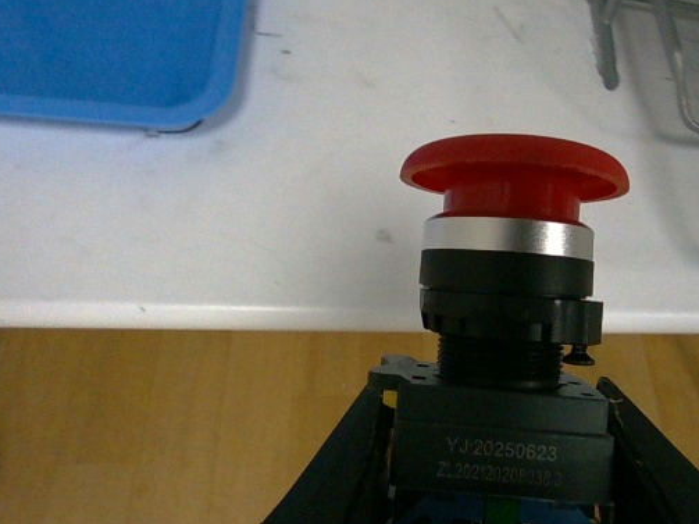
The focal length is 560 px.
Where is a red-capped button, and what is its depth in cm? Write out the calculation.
Pixel: (532, 177)
Opposite edges: (402, 169), (628, 183)
Size in the image = √((628 - 402)² + (183 - 169)²) = 226 px
Real size ≈ 3.5 cm
Depth = focal length × real size / size in the image = 560 × 3.5 / 226 = 8.7 cm
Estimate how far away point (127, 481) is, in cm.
89.8
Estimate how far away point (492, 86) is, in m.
0.358
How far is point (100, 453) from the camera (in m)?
0.908
